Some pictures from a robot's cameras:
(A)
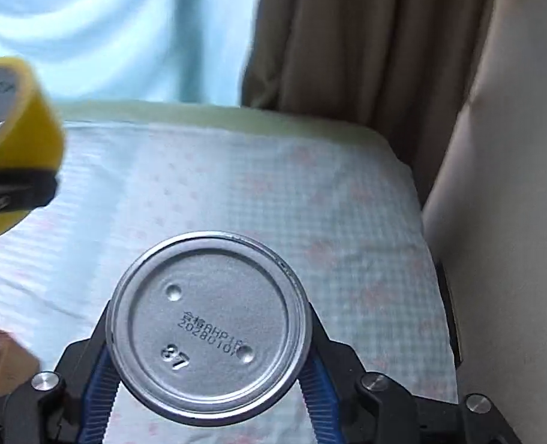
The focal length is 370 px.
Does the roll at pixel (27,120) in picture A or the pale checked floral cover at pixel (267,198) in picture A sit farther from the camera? The pale checked floral cover
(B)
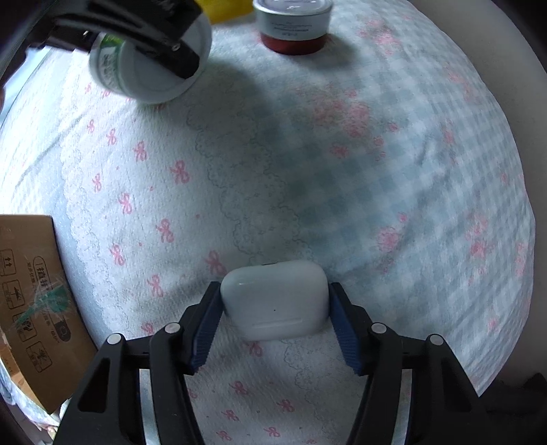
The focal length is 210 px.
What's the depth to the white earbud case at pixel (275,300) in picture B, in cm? Roughly 10.2 cm
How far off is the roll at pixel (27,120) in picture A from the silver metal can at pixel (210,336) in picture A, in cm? Roughly 12.2 cm
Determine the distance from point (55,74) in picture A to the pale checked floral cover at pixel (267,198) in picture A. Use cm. Roughly 77.3 cm
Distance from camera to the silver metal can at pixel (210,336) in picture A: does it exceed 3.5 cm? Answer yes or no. Yes
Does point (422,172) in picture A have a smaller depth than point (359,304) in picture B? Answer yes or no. No
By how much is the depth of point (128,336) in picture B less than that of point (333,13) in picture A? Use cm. 45.8 cm
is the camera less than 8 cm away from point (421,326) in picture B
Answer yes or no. No
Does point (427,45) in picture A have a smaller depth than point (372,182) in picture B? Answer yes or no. No
